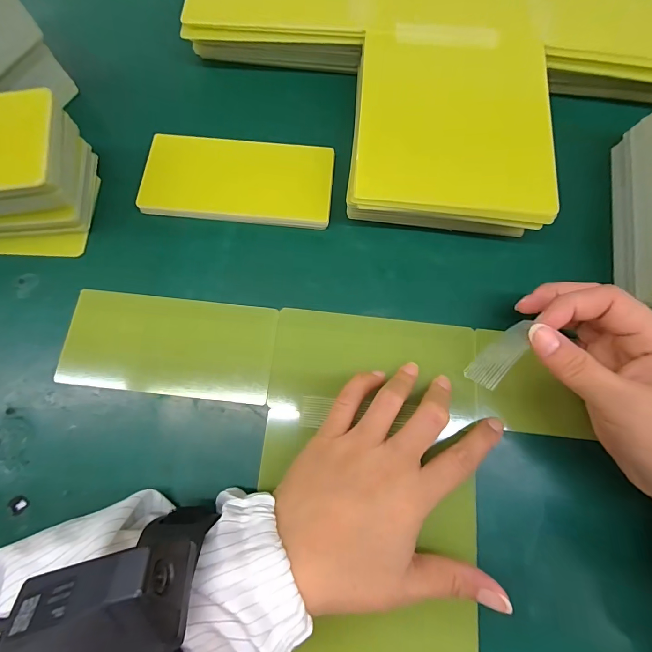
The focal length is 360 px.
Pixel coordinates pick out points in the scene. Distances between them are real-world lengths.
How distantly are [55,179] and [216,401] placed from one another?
17.3 centimetres

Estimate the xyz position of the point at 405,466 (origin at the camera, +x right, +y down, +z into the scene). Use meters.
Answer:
(0.043, 0.077, 0.204)

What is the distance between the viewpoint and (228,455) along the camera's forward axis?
23.5 centimetres

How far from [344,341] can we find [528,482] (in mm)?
145

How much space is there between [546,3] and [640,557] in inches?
15.67

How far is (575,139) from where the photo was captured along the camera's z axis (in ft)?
1.007

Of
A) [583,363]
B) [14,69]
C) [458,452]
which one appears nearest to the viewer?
[583,363]

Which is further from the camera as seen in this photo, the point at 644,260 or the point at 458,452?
the point at 644,260

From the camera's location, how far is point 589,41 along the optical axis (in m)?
0.292

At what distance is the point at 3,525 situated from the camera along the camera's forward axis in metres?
0.220

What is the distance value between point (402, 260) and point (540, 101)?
149mm

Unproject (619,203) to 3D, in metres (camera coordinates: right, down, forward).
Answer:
(0.222, -0.093, 0.275)

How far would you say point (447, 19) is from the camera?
268 mm

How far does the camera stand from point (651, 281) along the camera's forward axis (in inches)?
9.20

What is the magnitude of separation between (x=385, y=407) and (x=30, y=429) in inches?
9.00

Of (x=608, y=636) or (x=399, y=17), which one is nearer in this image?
(x=608, y=636)

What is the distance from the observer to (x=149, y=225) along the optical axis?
27.1cm

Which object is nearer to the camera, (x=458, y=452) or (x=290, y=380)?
(x=458, y=452)

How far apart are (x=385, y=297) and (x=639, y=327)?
5.51 inches

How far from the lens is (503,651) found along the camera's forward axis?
0.701 ft

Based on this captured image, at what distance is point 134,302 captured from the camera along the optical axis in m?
0.249

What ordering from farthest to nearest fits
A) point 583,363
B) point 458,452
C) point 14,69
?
point 14,69 → point 458,452 → point 583,363

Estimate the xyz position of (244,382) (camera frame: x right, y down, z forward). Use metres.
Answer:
(-0.055, 0.038, 0.245)
